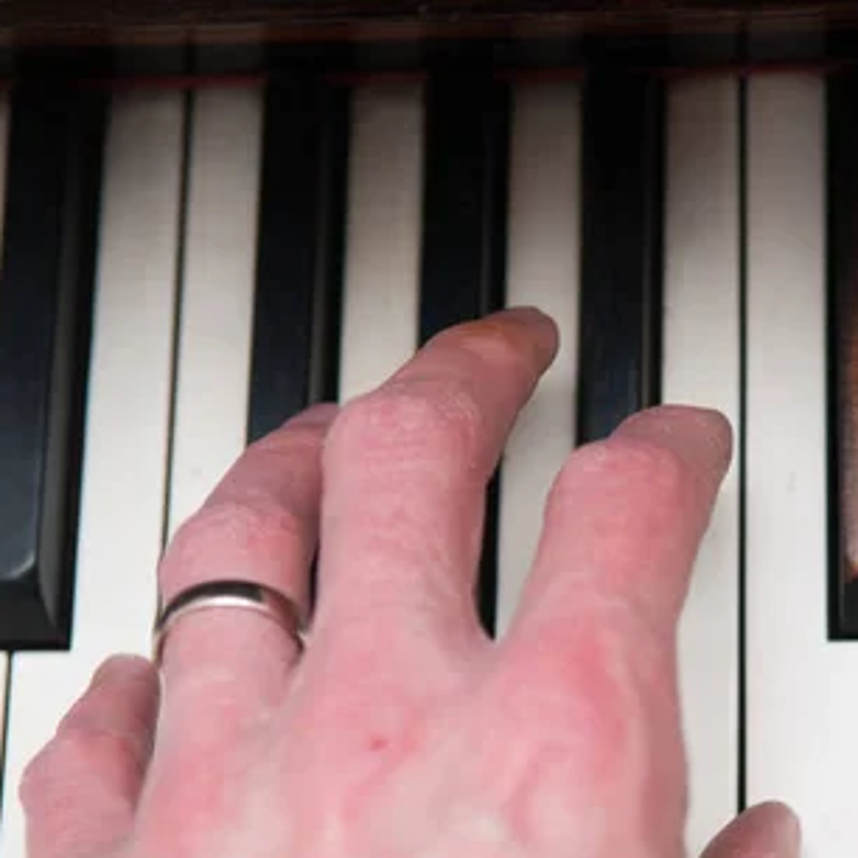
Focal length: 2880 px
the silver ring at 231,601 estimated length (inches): 0.8
